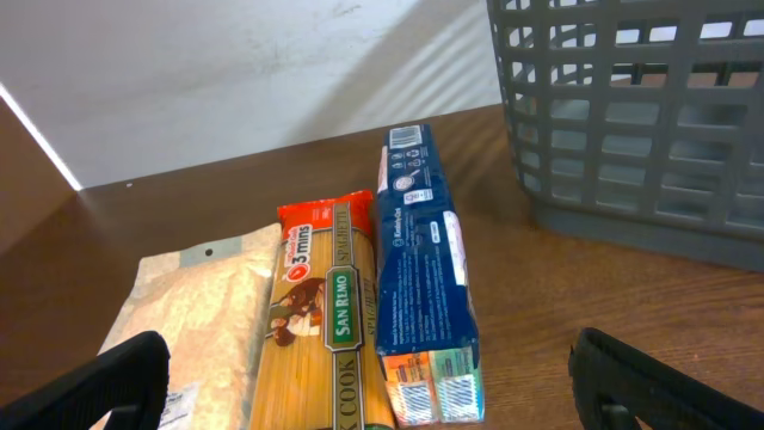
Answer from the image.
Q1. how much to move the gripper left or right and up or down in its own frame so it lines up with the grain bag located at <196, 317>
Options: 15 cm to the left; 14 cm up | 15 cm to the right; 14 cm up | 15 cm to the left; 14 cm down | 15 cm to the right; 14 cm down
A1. 15 cm to the left; 14 cm down

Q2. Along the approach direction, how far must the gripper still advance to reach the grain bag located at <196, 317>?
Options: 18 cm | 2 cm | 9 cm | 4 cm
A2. 18 cm

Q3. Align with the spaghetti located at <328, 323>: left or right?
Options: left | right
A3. left

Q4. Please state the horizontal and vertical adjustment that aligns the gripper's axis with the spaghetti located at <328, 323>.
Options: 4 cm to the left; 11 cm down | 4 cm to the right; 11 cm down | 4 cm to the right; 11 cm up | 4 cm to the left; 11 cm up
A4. 4 cm to the left; 11 cm down

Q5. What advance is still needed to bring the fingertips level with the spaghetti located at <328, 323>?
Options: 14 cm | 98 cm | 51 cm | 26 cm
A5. 14 cm

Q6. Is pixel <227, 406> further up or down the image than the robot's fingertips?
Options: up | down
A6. down

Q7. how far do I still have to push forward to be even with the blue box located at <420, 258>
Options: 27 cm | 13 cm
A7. 13 cm

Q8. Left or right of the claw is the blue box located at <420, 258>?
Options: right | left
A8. right

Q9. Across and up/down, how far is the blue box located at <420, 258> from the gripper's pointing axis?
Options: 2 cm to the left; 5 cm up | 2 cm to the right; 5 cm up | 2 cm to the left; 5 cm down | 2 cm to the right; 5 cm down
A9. 2 cm to the right; 5 cm down

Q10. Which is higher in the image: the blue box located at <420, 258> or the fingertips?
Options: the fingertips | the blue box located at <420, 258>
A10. the blue box located at <420, 258>

